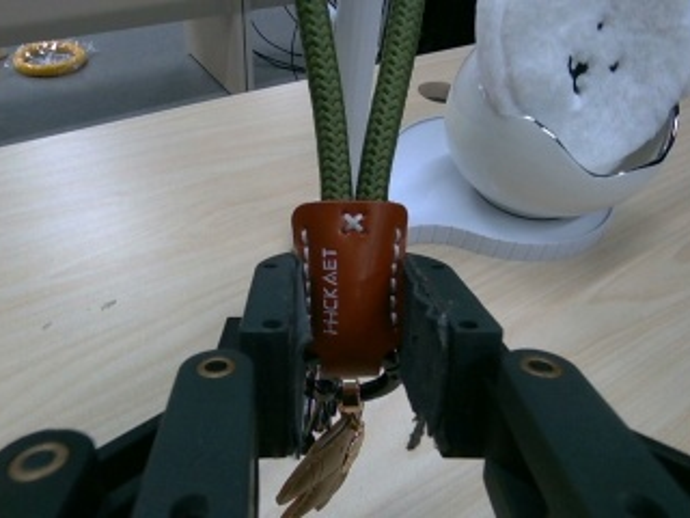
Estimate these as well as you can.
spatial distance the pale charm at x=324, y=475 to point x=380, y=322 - 3.4 centimetres
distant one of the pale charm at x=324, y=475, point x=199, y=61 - point x=199, y=61
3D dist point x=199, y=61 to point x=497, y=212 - 198.3 centimetres
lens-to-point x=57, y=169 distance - 33.7 centimetres
